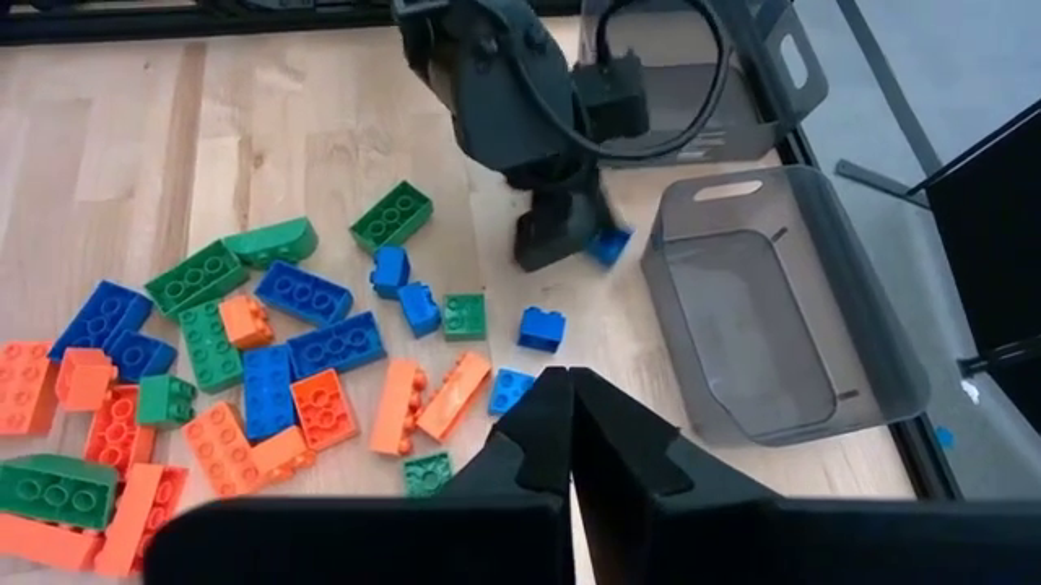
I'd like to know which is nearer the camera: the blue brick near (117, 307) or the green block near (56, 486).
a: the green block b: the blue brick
a: the green block
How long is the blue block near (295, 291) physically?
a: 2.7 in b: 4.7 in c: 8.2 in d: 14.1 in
a: 2.7 in
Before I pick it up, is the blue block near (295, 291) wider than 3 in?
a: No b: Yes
a: No
